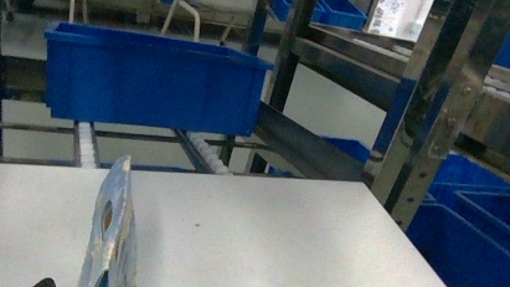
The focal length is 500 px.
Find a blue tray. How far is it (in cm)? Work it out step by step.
Location: (108, 75)
Endpoints: (48, 68), (258, 95)
Apparent size = √((258 - 48)² + (95 - 68)²) = 212 px
Real size ≈ 44.3 cm
Distance from the camera = focal length · real size / apparent size = 500 · 44.3 / 212 = 104.5 cm
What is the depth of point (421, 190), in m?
0.83
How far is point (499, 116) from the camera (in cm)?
71.0
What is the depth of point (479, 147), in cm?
75.4
